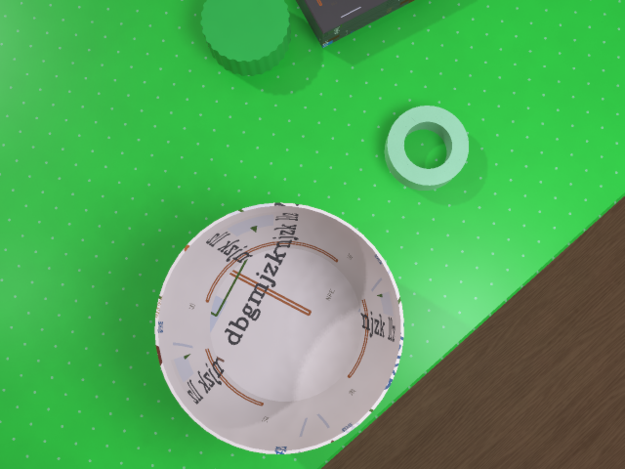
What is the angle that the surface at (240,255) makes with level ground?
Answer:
67°.
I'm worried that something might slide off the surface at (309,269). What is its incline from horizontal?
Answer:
0°.
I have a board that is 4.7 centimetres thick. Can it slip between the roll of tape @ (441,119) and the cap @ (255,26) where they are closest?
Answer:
Yes.
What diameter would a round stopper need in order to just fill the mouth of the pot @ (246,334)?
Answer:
13.1 centimetres.
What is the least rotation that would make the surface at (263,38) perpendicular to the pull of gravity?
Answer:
0°.
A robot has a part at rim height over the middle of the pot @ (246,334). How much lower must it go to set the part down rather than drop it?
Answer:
8.5 centimetres.
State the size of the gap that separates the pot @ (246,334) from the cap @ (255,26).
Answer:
11.1 centimetres.
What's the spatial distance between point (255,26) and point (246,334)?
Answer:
20.4 centimetres.
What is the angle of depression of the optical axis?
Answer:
83°.
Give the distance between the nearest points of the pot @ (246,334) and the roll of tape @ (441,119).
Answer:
6.4 centimetres.
